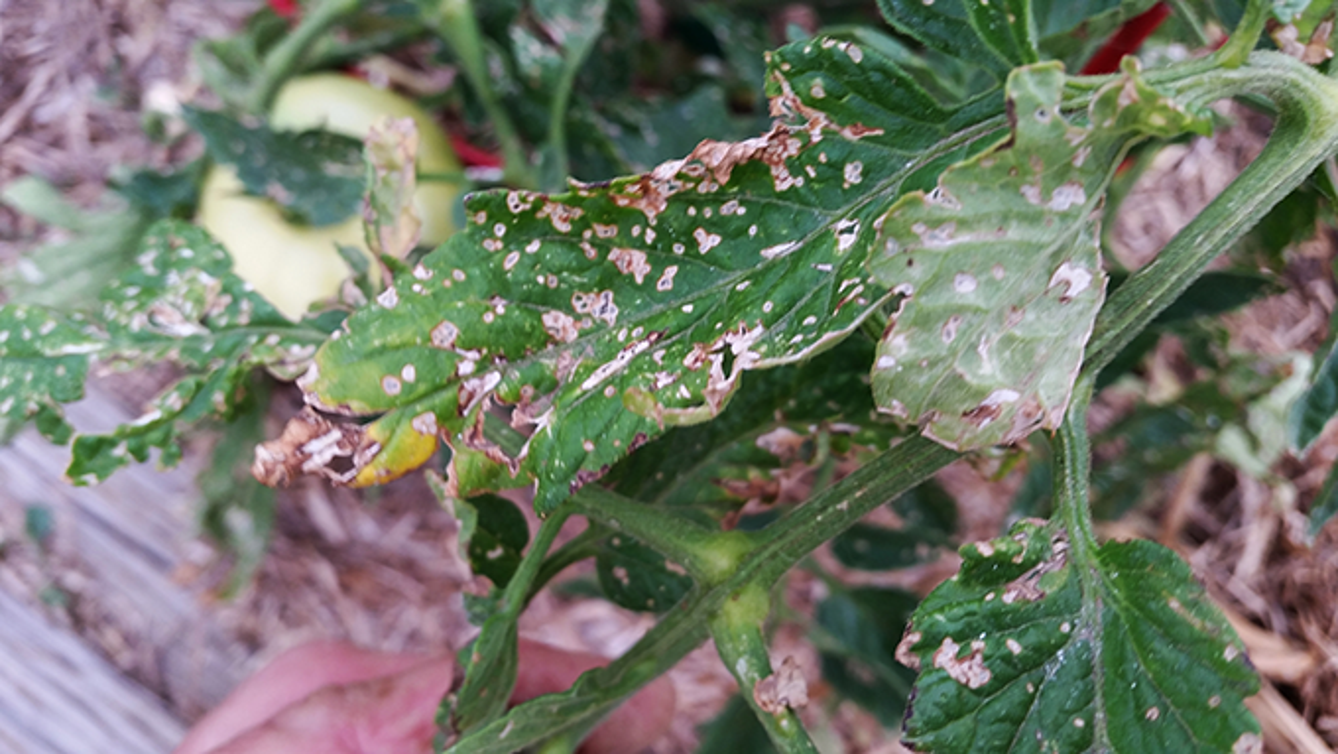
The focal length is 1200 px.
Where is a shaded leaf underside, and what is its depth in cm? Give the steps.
Position in the image: (1006, 264)
Edges: (927, 434), (1128, 71)
Apparent span = √((1128 − 927)² + (434 − 71)²) = 415 px
True span ≈ 4.9 cm
Depth = focal length × true span / apparent span = 1200 × 4.9 / 415 = 14.2 cm
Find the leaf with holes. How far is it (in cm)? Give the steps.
Position in the image: (644, 282)
Edges: (361, 441), (992, 105)
Apparent span = √((992 − 361)² + (441 − 105)²) = 715 px
True span ≈ 9.7 cm
Depth = focal length × true span / apparent span = 1200 × 9.7 / 715 = 16.3 cm
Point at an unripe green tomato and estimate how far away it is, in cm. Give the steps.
Position in the image: (307, 247)
Edges: (237, 270), (418, 107)
Apparent span = √((418 − 237)² + (270 − 107)²) = 244 px
True span ≈ 6.7 cm
Depth = focal length × true span / apparent span = 1200 × 6.7 / 244 = 33.0 cm
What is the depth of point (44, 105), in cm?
42.8
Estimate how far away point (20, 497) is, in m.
0.384
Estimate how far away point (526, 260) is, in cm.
16.5
